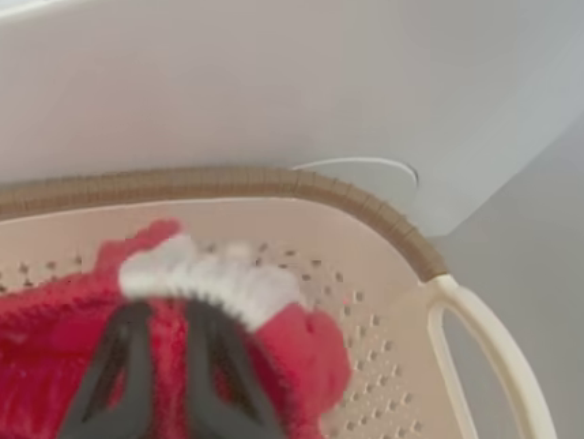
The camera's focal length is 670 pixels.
> what is distance between point (564, 217) and point (242, 207)
Answer in centimetres. Digits only.
28.6
> Estimate depth: point (418, 29). Answer in centimetres. Digits only.
22.1
> Estimate depth: point (300, 57). Answer in centimetres. Digits only.
21.9
> I'm checking: point (515, 207) further than 94 cm from the camera?
nope
> What's the extra depth of point (564, 217) beyond point (334, 53)? Answer in centimetres. Digits only.
25.6
> How far is point (403, 308) from where the picture was taken? Answer in centimetres. Digits only.
26.1
> Checking: how far is point (242, 207) from my camera right now? Answer in centimetres. Digits only.
27.2
